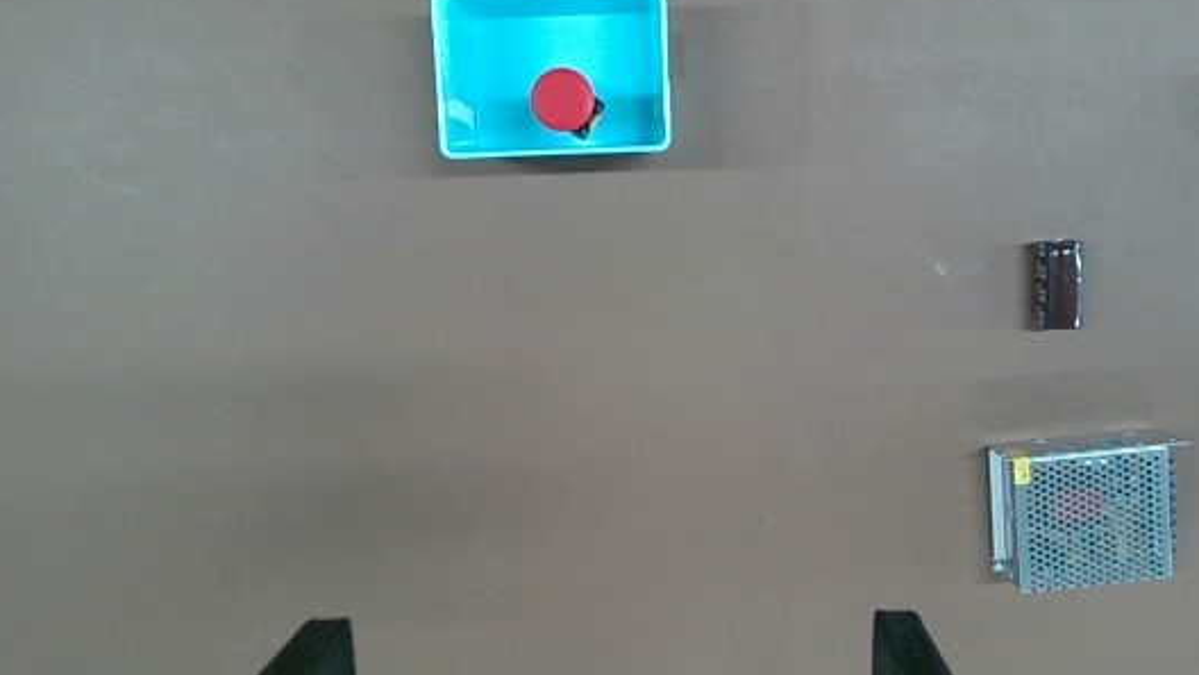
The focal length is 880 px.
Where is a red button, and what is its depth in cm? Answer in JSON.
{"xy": [564, 101], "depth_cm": 53.9}
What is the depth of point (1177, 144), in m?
0.620
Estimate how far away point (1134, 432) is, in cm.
64.4
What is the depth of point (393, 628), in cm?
65.8
